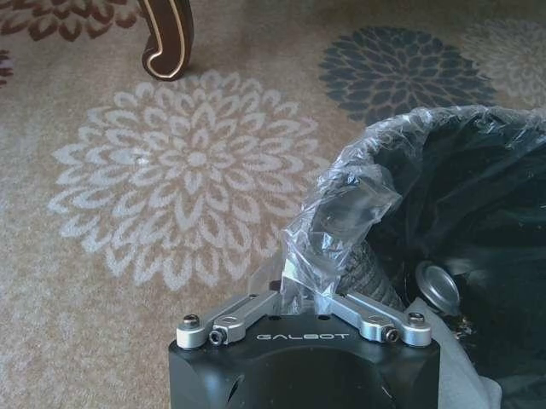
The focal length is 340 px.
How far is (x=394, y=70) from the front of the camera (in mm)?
726

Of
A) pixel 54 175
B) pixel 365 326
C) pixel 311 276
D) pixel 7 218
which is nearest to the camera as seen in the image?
pixel 365 326

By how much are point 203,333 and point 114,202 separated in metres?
0.456

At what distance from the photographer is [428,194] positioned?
219mm

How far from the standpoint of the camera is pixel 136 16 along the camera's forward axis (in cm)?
74.4

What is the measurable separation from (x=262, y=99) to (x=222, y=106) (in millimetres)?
80

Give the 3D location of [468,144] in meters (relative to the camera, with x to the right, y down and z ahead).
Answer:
(0.116, -0.039, 0.200)

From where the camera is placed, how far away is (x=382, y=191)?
166 millimetres

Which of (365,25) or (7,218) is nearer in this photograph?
(7,218)

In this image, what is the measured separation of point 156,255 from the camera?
0.480 m

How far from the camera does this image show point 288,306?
0.157 m

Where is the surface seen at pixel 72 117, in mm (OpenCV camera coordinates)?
(-360, -164, 590)

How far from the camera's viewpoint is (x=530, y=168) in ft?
0.677

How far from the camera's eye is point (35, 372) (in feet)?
1.301

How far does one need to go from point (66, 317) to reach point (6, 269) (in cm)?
11.5

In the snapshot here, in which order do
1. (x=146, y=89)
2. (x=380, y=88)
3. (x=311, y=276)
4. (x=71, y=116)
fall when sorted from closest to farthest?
(x=311, y=276)
(x=71, y=116)
(x=146, y=89)
(x=380, y=88)

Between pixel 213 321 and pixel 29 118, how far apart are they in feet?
2.108

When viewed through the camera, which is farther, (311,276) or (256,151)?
(256,151)

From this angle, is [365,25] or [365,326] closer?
[365,326]

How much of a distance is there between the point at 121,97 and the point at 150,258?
1.095ft

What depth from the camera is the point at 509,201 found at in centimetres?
22.4

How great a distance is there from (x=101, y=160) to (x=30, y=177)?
4.19 inches

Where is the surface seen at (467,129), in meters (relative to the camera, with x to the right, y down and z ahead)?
(0.111, -0.047, 0.193)
